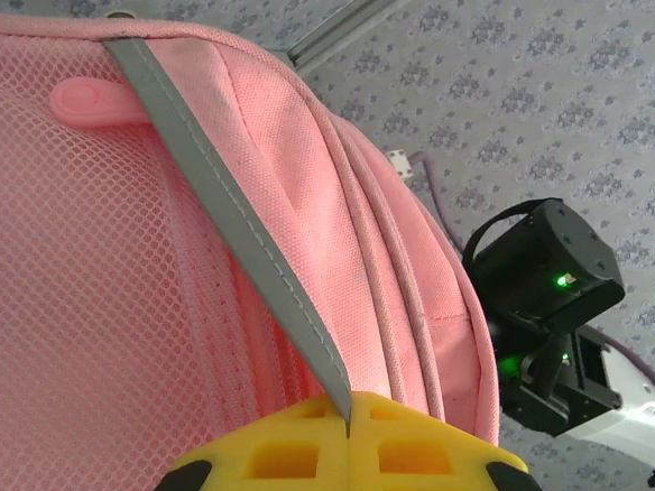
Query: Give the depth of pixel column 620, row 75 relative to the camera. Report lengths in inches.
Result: 23.8 in.
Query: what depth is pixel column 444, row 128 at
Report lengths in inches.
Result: 29.2 in.
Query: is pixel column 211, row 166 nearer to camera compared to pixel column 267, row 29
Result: Yes.
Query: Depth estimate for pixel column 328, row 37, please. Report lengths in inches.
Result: 30.0 in.
